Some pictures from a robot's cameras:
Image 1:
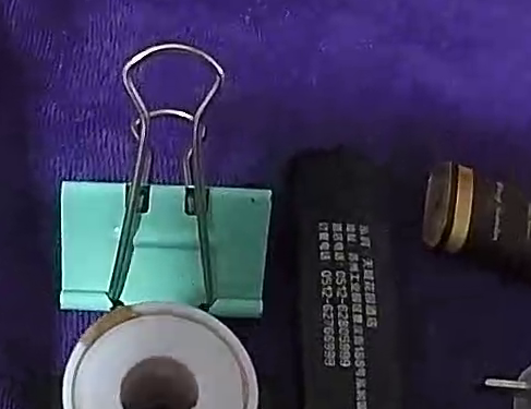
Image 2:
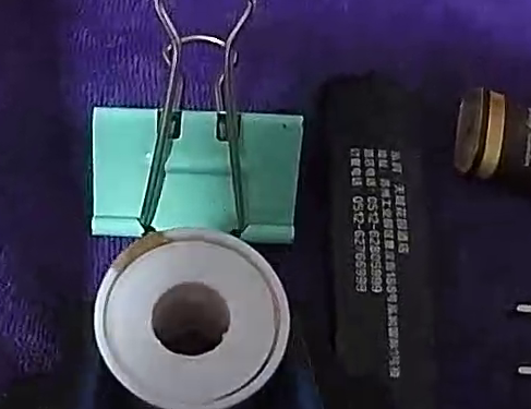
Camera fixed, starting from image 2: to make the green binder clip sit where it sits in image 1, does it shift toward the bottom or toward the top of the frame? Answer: toward the bottom
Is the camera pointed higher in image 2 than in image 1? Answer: no
